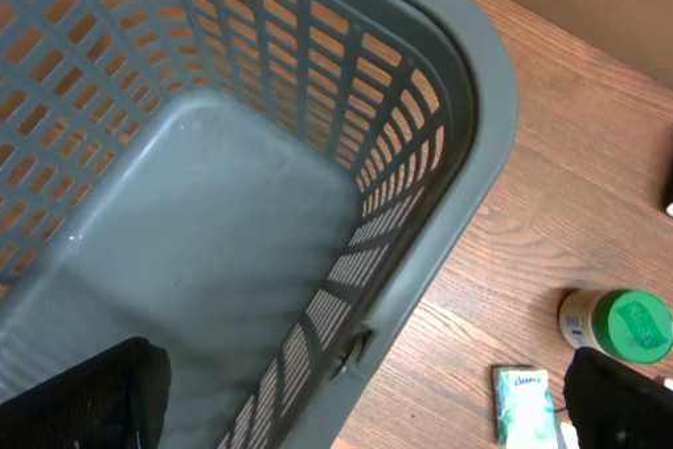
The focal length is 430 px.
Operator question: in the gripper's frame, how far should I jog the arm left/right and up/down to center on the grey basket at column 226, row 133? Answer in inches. 5.4 left, 1.9 down
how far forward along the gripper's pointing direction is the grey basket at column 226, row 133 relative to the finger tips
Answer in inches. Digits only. 14.0
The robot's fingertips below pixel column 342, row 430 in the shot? no
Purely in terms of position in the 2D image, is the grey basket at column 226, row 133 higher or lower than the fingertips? higher
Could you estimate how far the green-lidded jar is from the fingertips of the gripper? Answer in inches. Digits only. 14.7
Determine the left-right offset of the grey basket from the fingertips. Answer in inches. 5.4 left
